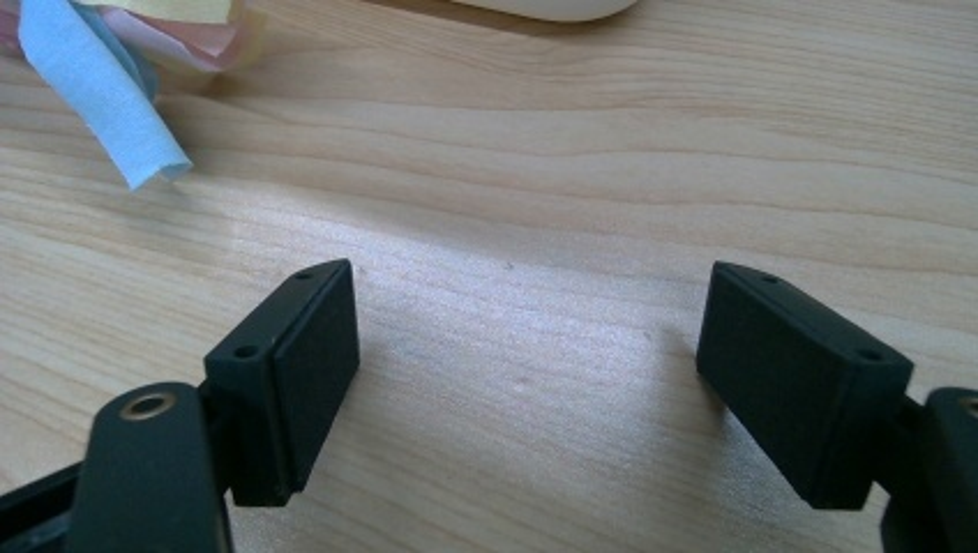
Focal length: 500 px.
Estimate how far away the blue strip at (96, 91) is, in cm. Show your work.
Physical size ≈ 1.3 cm
Edges: (75, 109), (123, 70)
Size in pixels = sqrt((123 - 75)^2 + (109 - 70)^2) = 62 px
Depth = focal length * physical size / size in pixels = 500 * 1.3 / 62 = 10.5 cm
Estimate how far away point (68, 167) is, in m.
0.127
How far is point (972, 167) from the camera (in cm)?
12.8
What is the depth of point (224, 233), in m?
0.118
